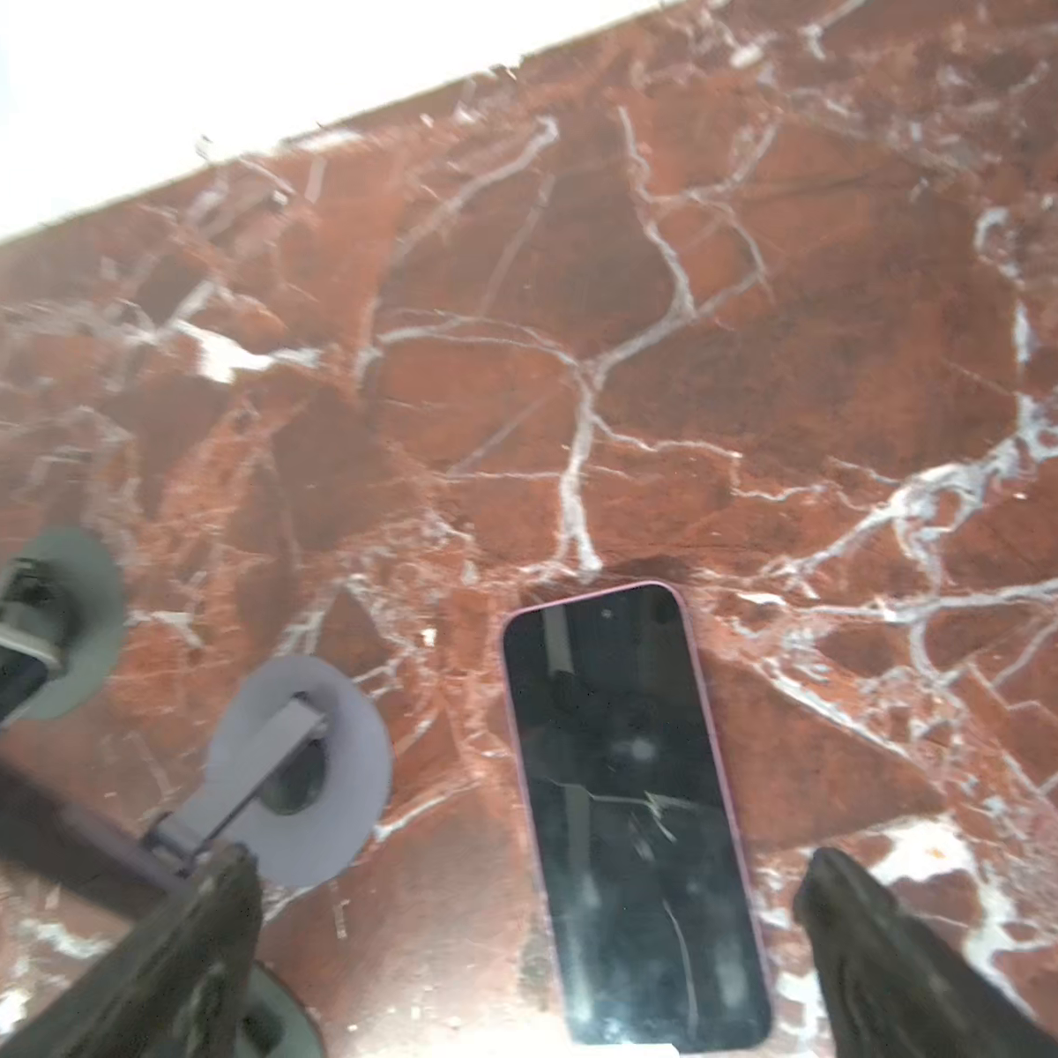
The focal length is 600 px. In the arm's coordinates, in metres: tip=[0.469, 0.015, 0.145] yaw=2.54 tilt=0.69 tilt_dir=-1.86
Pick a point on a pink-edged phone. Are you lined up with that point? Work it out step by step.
Pink-edged phone: pixel (633, 816)
Spot straight below the gripper: (615, 752)
Error right in the image ≈ 0.006 m
Error up in the image ≈ -0.020 m
Image right, in the arm's axes = (cos(yaw), sin(yaw)) = (cos(2.54), sin(2.54)) = (-0.824, 0.566)
Image up, in the arm's axes = (-sin(yaw), cos(yaw)) = (-0.566, -0.824)
Move = error right × image right + error up × image up = 0.006 × (-0.824, 0.566) + (-0.020) × (-0.566, -0.824) = (0.006, 0.020) m
New position = tip + move = (0.469, 0.015) + (0.006, 0.020) = (0.475, 0.035) m
Distance to move = √(0.006² + 0.020²) = 0.021 m
Lined up (within 0.02 m)? 0.021 ≥ 0.02, so no
